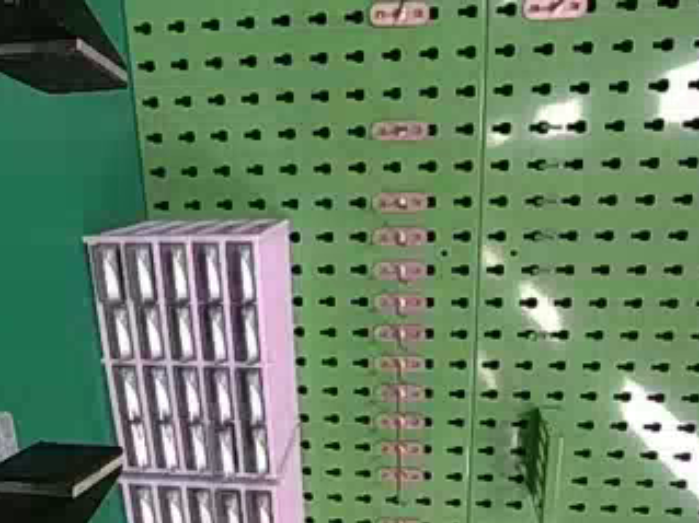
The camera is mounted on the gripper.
Measure the surface at 441,138 to the surface at 410,239, straight line. -> Somewhere around 148 mm.
depth from camera for the surface at 491,285 -> Roughly 696 mm.
How far is the surface at 410,239 from me, looking through this camera? -> Approximately 692 mm.
